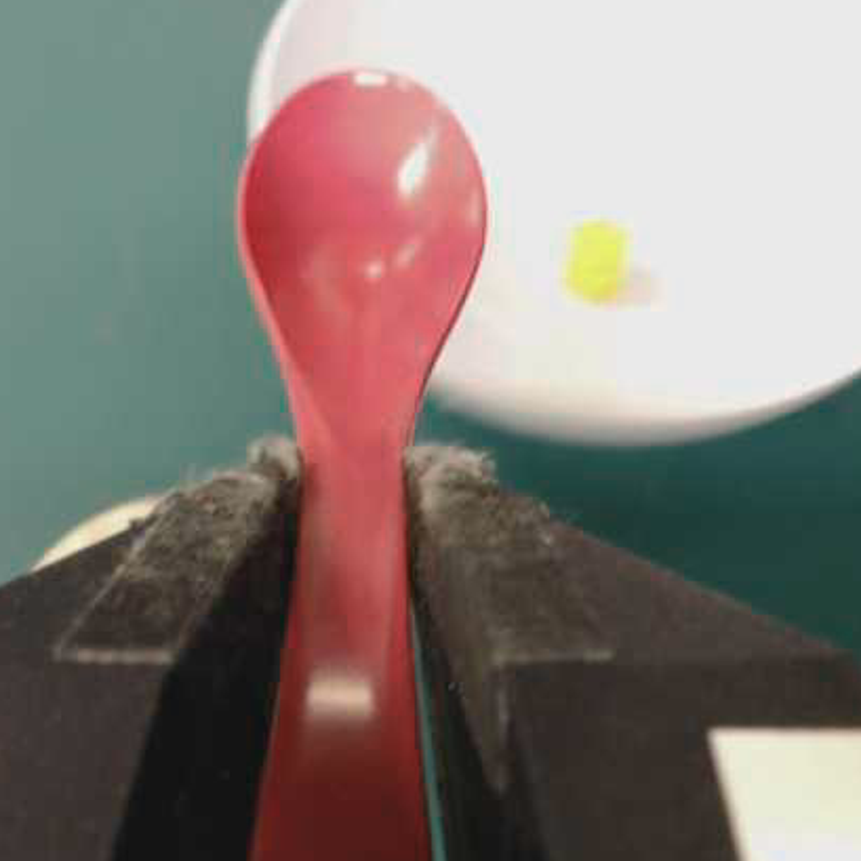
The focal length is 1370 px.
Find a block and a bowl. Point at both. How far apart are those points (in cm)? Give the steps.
Block: pixel (601, 259), depth ~ 31.5 cm
Bowl: pixel (761, 121), depth ~ 33.3 cm
Difference across the image ~ 5.5 cm
Depth difference = 33.3 - 31.5 = 1.8 cm
Total distance = sqrt(difference across the image**2 + depth difference**2) = sqrt(5.5**2 + 1.8**2) = 5.8 cm
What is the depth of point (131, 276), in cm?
34.7
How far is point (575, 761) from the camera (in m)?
0.077
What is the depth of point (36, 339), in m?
0.338
